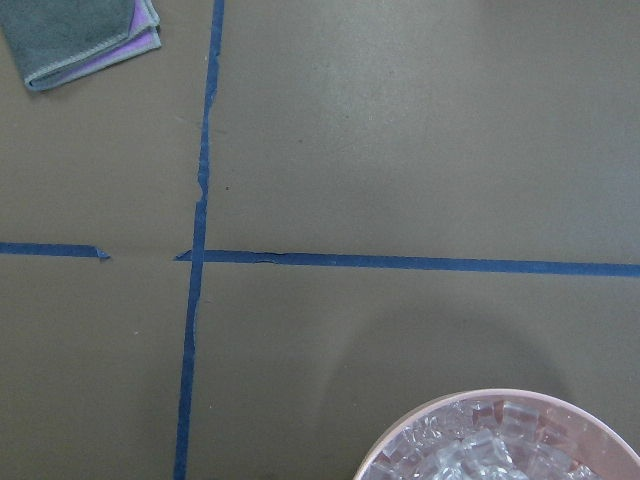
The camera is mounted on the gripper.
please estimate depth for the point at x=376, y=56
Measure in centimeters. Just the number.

41

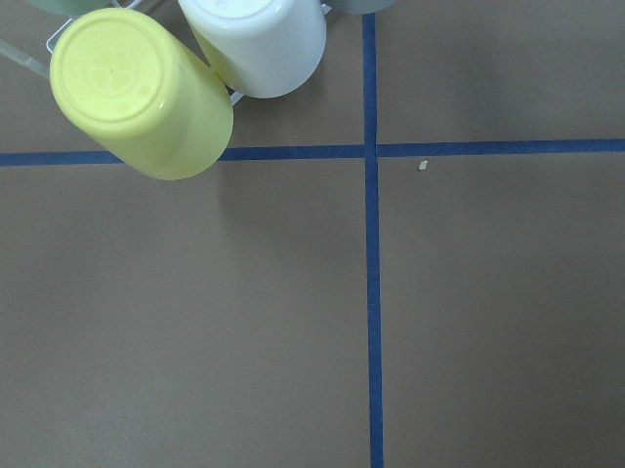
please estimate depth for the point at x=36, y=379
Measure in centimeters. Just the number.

35

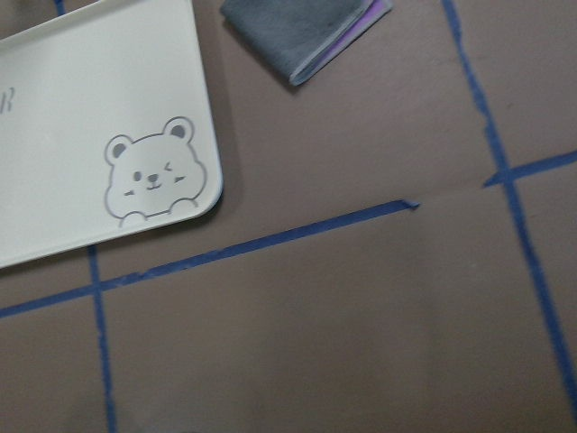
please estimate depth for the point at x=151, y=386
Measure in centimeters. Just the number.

39

